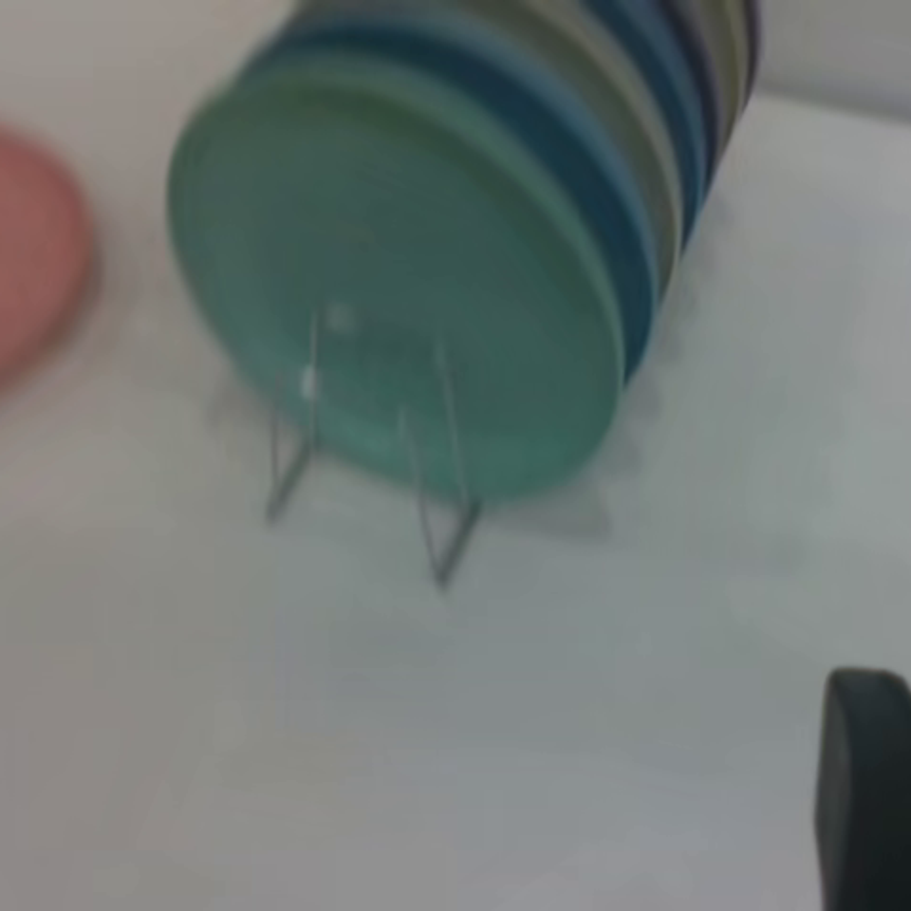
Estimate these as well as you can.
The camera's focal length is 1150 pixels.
Is the teal-green plate at column 353, row 200 small enough across to fit a 8 cm opening? Reply YES or NO. -> NO.
Measure the straight-line distance from the teal-green plate at column 353, row 200 to the pink plate at column 33, row 236. Roughly is fine. Use a full sentence. -> The direct distance between the teal-green plate at column 353, row 200 and the pink plate at column 33, row 236 works out to 26 cm.
Which of the teal-green plate at column 353, row 200 or the pink plate at column 33, row 236 is the shorter distance from the camera? Use a full sentence. -> Between the pink plate at column 33, row 236 and the teal-green plate at column 353, row 200, the nearer to the camera turns out to be the teal-green plate.
